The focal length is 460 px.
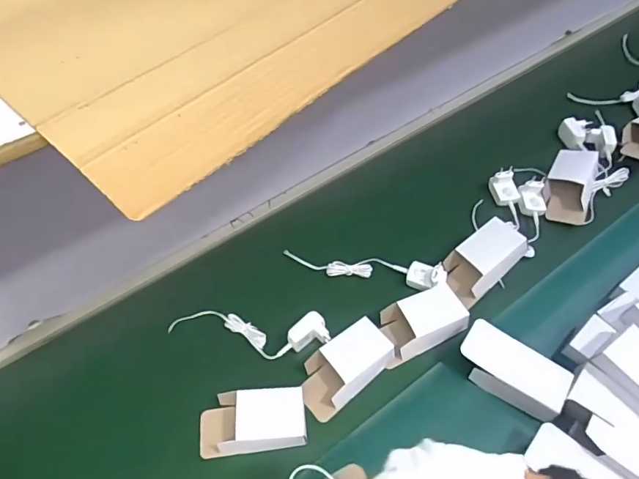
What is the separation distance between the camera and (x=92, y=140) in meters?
0.325

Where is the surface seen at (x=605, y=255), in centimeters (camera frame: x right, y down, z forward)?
(47.3, 2.7, 75.8)

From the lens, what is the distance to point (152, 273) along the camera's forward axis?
31.46 inches

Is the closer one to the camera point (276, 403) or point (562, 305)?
point (276, 403)

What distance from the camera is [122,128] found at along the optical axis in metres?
0.334

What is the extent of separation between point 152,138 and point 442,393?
533 millimetres

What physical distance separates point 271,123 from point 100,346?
1.732ft

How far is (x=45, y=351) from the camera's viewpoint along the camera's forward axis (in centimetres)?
66.1

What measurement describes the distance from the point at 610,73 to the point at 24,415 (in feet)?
4.330

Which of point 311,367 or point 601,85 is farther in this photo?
point 601,85

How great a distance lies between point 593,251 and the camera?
770 millimetres

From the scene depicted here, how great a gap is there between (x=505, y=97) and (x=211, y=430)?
0.867m

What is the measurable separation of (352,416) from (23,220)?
56.3 cm

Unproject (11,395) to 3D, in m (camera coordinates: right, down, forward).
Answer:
(-0.425, 0.215, 0.633)

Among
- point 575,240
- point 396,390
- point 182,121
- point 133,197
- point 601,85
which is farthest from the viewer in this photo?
point 601,85

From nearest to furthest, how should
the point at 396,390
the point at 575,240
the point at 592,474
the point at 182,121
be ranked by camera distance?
the point at 182,121, the point at 592,474, the point at 396,390, the point at 575,240

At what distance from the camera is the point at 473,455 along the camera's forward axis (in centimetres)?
34.8

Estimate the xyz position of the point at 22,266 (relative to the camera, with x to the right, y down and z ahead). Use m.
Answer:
(-0.453, 0.041, 0.698)

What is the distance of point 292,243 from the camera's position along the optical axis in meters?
0.829

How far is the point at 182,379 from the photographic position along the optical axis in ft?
2.449

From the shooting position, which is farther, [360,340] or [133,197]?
[360,340]

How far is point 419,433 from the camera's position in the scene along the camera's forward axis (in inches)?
25.79

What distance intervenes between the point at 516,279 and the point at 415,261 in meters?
0.165
